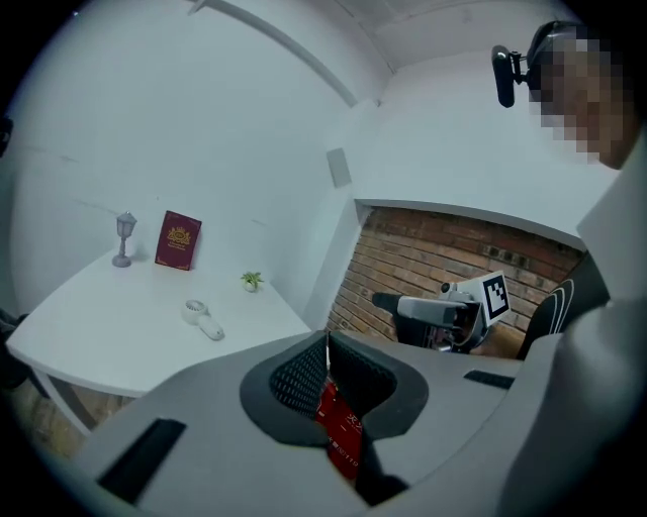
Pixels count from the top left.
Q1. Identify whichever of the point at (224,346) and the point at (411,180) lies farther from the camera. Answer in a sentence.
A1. Between the point at (224,346) and the point at (411,180), the object deeper in the scene is the point at (411,180).

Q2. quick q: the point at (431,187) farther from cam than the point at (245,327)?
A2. Yes

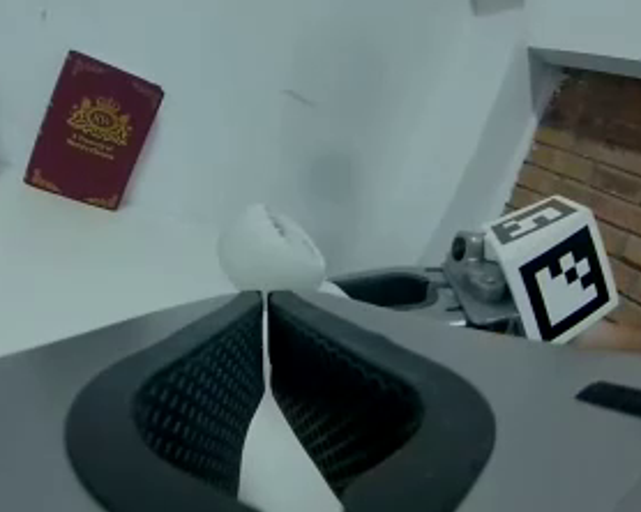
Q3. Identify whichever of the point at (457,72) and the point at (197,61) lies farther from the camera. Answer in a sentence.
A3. Between the point at (457,72) and the point at (197,61), the object deeper in the scene is the point at (457,72).

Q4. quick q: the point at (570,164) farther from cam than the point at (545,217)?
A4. Yes

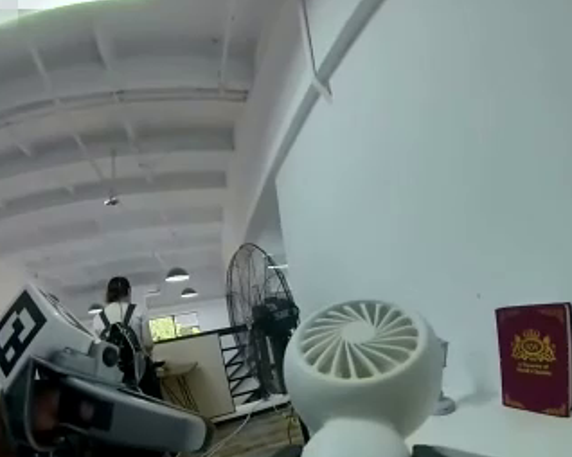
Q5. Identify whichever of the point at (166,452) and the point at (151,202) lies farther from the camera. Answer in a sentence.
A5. Between the point at (166,452) and the point at (151,202), the object deeper in the scene is the point at (151,202).

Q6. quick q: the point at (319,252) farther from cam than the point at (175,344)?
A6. No

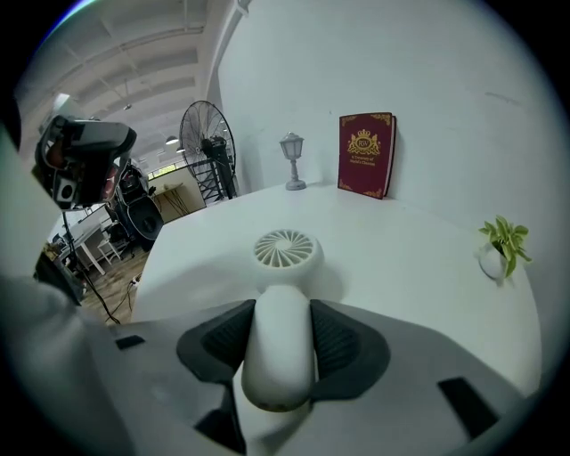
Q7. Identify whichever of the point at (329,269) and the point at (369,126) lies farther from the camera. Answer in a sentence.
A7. Between the point at (329,269) and the point at (369,126), the object deeper in the scene is the point at (369,126).

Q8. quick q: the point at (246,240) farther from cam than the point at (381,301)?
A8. Yes

